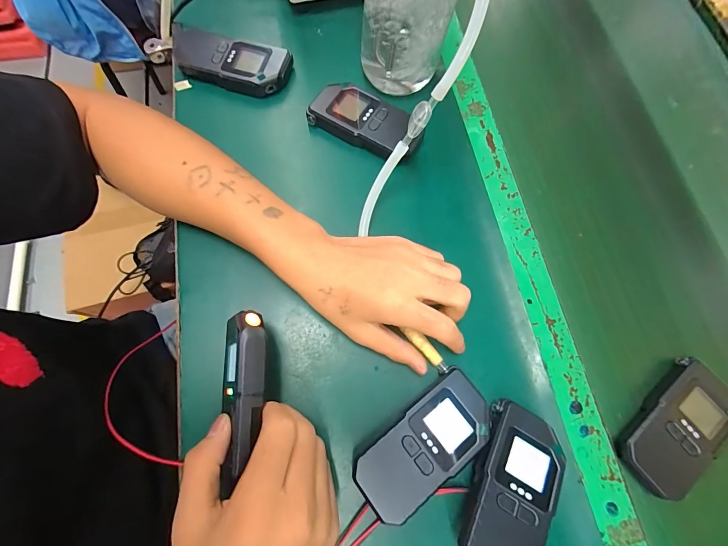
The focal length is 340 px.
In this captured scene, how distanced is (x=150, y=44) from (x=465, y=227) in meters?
0.415

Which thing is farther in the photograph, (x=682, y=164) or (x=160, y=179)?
(x=682, y=164)

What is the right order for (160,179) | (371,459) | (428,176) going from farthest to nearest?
(428,176), (160,179), (371,459)

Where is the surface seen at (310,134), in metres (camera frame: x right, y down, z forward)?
(-0.058, -0.150, 0.370)

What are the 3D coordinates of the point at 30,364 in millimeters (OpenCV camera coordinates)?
(-228, 62, 234)

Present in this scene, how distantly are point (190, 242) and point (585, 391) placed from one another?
0.377 m

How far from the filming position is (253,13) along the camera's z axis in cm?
42.9

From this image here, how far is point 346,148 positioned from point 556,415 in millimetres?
320

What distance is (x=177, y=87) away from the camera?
37.6 cm

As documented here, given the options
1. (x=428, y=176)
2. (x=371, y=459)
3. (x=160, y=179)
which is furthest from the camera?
(x=428, y=176)

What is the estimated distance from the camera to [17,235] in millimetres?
262

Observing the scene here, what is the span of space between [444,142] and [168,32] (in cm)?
34.5

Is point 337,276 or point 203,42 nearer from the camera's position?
point 337,276

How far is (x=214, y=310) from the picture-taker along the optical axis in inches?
11.81

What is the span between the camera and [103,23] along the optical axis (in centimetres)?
64.6

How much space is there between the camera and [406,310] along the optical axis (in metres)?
0.250

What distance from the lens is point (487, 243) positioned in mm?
342

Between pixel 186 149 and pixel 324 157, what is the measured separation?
0.130m

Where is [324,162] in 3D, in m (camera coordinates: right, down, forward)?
(-0.041, -0.115, 0.356)

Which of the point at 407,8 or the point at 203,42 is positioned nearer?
the point at 407,8

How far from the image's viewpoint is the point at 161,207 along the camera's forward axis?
0.970 feet

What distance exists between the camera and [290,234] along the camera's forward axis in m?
0.276

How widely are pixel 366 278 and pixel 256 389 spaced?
0.359 feet
